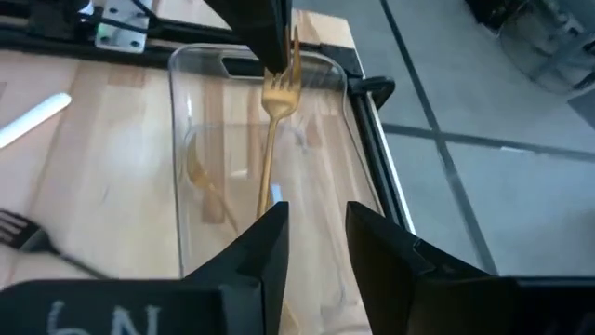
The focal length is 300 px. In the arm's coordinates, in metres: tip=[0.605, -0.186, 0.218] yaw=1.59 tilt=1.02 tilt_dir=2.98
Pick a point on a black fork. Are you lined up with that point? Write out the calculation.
Black fork: pixel (23, 235)
Going straight down, the gripper lands at: (244, 313)
Offset right in the image ~ -0.187 m
Offset up in the image ~ 0.047 m
Image right, in the arm's axes = (cos(yaw), sin(yaw)) = (cos(1.59), sin(1.59)) = (-0.019, 1.000)
Image up, in the arm's axes = (-sin(yaw), cos(yaw)) = (-1.000, -0.019)
Move = offset right * image right + offset up * image up = -0.187 * (-0.019, 1.000) + 0.047 * (-1.000, -0.019) = (-0.043, -0.188) m
Target = tip + move = (0.605, -0.186) + (-0.043, -0.188) = (0.562, -0.374) m
Length of the move = sqrt((-0.043)**2 + (-0.188)**2) = 0.193 m
Lined up (within 0.02 m)? 0.193 >= 0.02, so no
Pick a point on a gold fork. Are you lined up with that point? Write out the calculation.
Gold fork: pixel (282, 87)
Going straight down, the gripper lands at: (244, 313)
Offset right in the image ~ -0.011 m, ignoring height (the point only appears right of the landing spot because of the viewpoint)
Offset up in the image ~ 0.106 m
Image right, in the arm's axes = (cos(yaw), sin(yaw)) = (cos(1.59), sin(1.59)) = (-0.019, 1.000)
Image up, in the arm's axes = (-sin(yaw), cos(yaw)) = (-1.000, -0.019)
Move = offset right * image right + offset up * image up = -0.011 * (-0.019, 1.000) + 0.106 * (-1.000, -0.019) = (-0.106, -0.013) m
Target = tip + move = (0.605, -0.186) + (-0.106, -0.013) = (0.499, -0.199) m
Length of the move = sqrt((-0.106)**2 + (-0.013)**2) = 0.107 m
Lined up (within 0.02 m)? 0.107 >= 0.02, so no
